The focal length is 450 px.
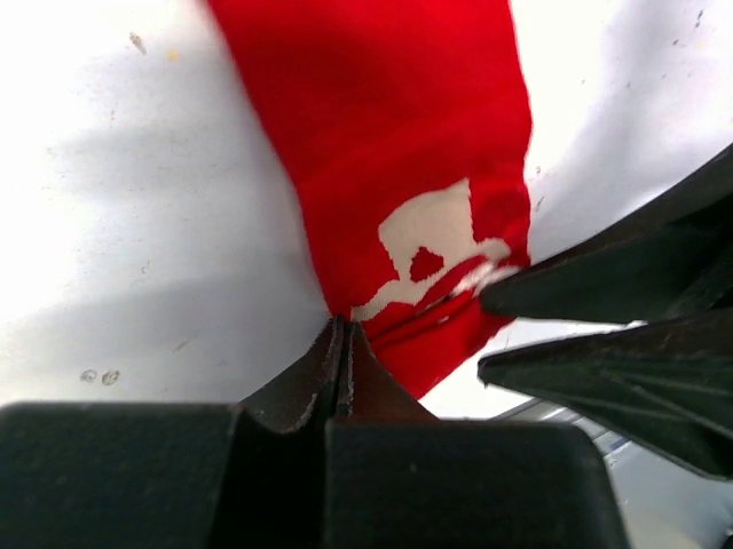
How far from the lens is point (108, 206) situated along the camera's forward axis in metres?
0.107

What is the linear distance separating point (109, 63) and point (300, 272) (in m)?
0.072

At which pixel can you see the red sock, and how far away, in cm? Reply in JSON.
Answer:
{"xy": [389, 149], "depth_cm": 13.8}

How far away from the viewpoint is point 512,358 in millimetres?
143

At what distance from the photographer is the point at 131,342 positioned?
0.403 ft

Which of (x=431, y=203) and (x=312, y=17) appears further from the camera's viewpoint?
(x=431, y=203)

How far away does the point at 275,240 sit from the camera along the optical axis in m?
0.132

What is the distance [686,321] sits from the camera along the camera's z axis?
0.113m

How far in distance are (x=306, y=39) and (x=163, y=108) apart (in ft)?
0.130

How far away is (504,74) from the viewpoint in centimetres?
15.0

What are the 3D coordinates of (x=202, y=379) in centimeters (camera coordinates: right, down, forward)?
(-5.0, 3.1, 13.8)

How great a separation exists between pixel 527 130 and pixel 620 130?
0.195 feet

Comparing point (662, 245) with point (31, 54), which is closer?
point (31, 54)

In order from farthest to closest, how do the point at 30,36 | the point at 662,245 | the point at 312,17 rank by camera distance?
the point at 662,245
the point at 312,17
the point at 30,36

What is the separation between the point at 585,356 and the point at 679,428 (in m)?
0.045

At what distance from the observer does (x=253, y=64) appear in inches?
4.33

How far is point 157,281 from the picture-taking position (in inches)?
4.72

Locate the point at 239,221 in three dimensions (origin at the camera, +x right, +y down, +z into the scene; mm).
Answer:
(-35, -16, 124)
